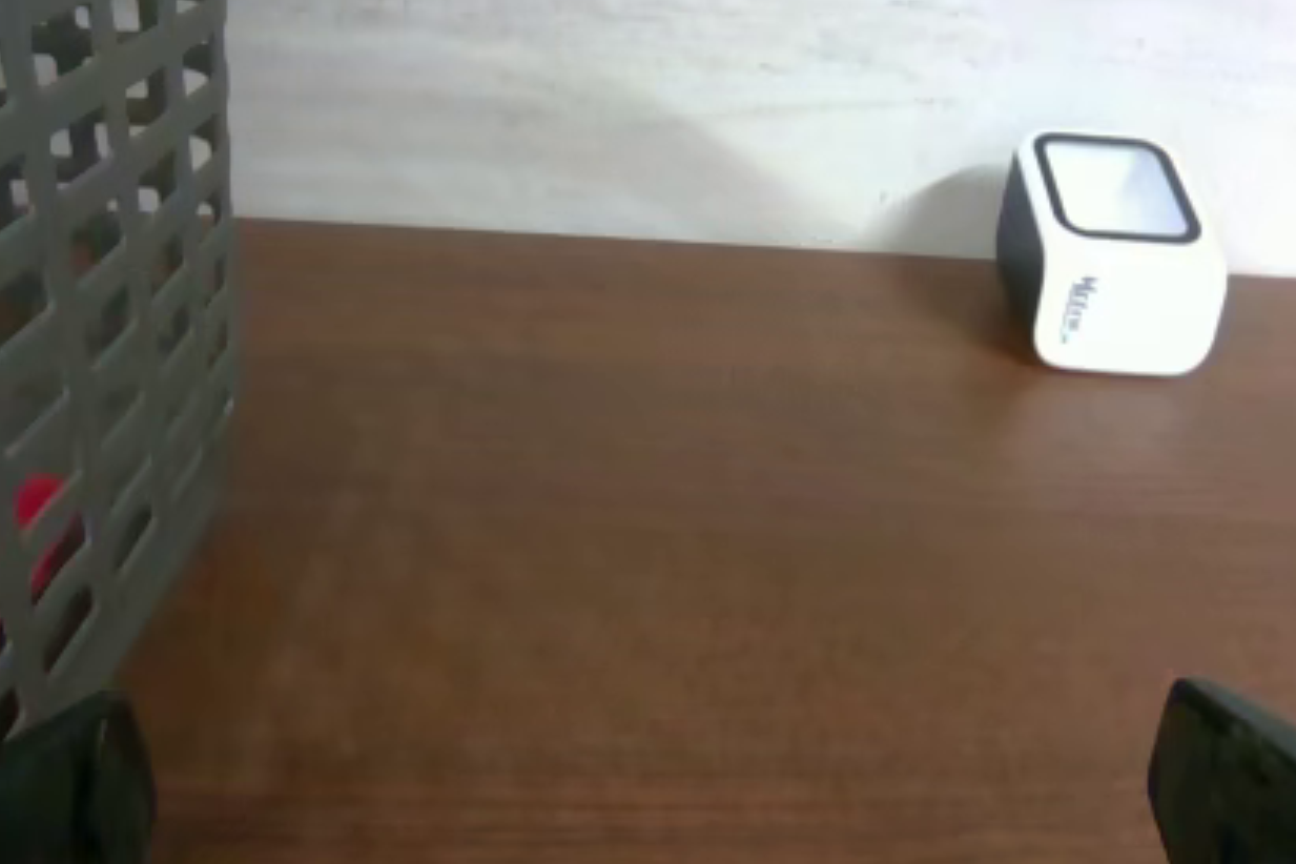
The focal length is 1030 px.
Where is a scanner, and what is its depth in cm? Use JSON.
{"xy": [1114, 253], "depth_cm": 48.8}
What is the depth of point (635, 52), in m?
0.576
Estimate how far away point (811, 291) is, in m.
0.575
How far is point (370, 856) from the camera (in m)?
0.266
